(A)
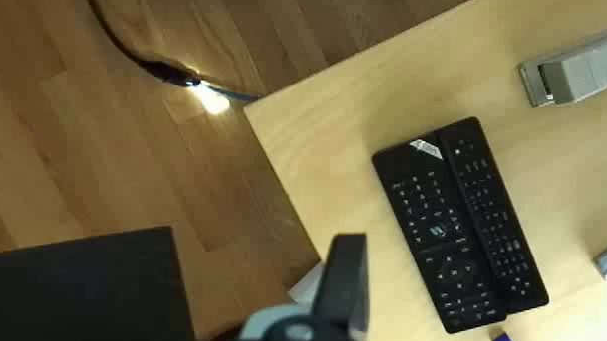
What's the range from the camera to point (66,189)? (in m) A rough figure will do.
It's 1.4 meters away.
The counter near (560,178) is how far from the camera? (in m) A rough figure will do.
It's 0.6 meters away.
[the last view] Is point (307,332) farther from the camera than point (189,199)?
No.
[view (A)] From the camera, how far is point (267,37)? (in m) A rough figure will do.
Maybe 1.3 meters.
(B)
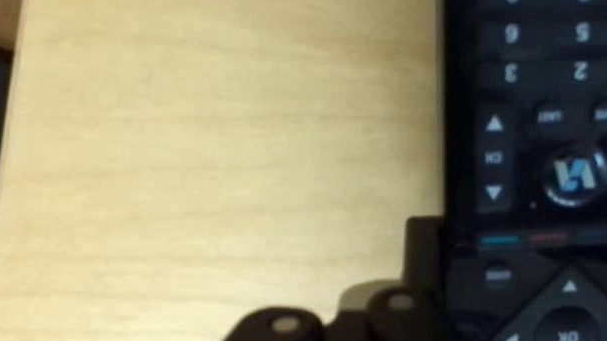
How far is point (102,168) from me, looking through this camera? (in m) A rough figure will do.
That's 0.2 meters.
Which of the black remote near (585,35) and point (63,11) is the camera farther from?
My answer is point (63,11).
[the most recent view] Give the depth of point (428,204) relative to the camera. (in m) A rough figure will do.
It's roughly 0.2 meters from the lens.
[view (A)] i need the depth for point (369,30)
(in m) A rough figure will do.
Point (369,30) sits about 1.3 meters away.
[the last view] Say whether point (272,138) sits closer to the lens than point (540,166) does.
No.
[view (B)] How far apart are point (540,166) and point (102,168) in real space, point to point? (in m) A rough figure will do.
~0.1 meters
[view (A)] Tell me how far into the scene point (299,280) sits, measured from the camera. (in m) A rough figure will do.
Around 1.4 meters.
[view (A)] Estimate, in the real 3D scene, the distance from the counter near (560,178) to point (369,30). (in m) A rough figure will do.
Straight line: 0.8 meters.
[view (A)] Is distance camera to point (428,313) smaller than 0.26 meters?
No.
